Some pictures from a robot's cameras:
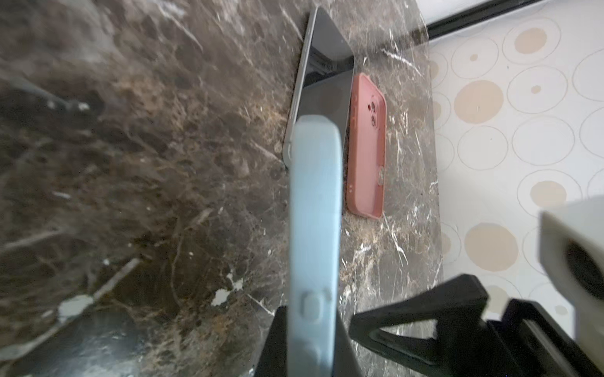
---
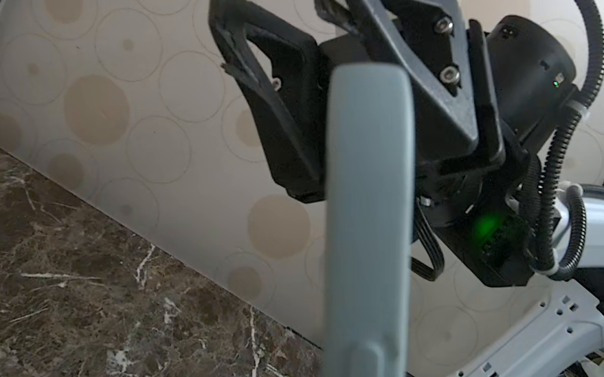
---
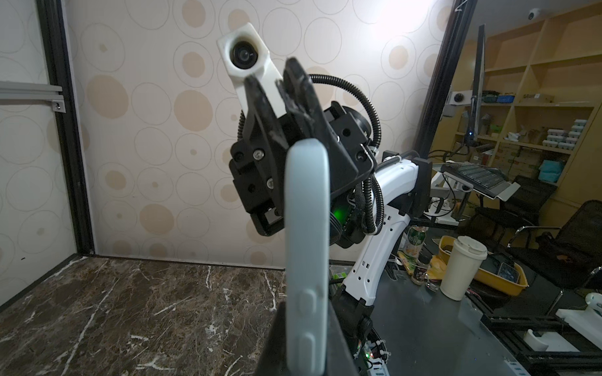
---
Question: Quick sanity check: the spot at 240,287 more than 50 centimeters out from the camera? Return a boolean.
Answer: True

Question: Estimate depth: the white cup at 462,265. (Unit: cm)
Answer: 69.3 centimeters.

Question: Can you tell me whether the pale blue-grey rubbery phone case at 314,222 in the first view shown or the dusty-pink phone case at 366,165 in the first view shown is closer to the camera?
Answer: The pale blue-grey rubbery phone case.

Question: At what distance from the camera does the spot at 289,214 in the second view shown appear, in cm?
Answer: 76.8 centimeters.

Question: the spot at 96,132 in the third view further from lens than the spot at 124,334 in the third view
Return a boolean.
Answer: True

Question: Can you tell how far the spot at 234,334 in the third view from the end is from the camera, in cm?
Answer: 15.3 centimeters.

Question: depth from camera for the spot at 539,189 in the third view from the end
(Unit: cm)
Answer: 57.2 centimeters.

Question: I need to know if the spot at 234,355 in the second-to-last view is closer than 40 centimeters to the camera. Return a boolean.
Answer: False

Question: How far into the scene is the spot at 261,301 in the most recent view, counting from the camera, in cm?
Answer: 61.3 centimeters.

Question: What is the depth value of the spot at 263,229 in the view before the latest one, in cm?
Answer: 78.0 centimeters.

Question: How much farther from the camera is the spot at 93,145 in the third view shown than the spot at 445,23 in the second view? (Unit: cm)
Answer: 47.0 centimeters.

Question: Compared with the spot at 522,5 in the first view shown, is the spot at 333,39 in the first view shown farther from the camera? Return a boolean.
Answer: False

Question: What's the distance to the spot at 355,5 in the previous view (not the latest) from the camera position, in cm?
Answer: 13.2 centimeters.

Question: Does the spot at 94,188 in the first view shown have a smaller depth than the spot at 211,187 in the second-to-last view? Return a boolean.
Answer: True

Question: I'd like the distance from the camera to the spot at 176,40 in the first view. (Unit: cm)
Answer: 13.0 centimeters.

